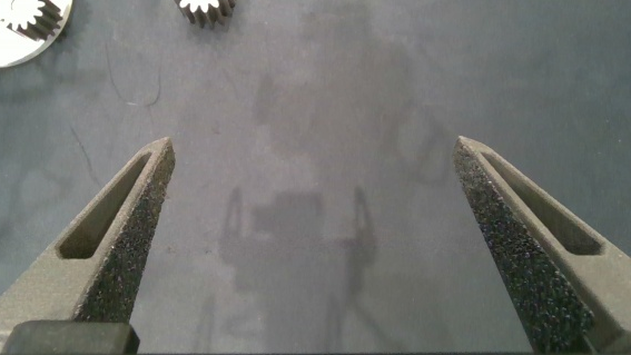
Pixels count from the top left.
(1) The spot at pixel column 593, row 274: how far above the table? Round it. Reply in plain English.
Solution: Relative to the table, the height of the spot at pixel column 593, row 274 is 10 inches.
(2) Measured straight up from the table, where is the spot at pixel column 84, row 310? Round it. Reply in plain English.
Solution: The spot at pixel column 84, row 310 is 10 inches above the table.
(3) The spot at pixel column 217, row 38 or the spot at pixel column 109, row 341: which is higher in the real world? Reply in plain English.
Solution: Of the spot at pixel column 217, row 38 and the spot at pixel column 109, row 341, the spot at pixel column 109, row 341 is higher.
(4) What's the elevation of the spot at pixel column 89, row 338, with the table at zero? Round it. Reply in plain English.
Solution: Measured up from the table, the spot at pixel column 89, row 338 is at 10 inches.
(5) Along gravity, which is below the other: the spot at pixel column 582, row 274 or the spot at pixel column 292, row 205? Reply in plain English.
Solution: The one that's lower is the spot at pixel column 292, row 205.
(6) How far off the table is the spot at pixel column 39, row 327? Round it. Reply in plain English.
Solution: The spot at pixel column 39, row 327 is 10 inches above the table.
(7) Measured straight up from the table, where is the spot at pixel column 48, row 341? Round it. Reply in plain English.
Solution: Measured up from the table, the spot at pixel column 48, row 341 is at 10 inches.
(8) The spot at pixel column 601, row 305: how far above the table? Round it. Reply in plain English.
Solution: Measured up from the table, the spot at pixel column 601, row 305 is at 10 inches.
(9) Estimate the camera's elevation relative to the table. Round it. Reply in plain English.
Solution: The lens's height over the table is 12 inches.
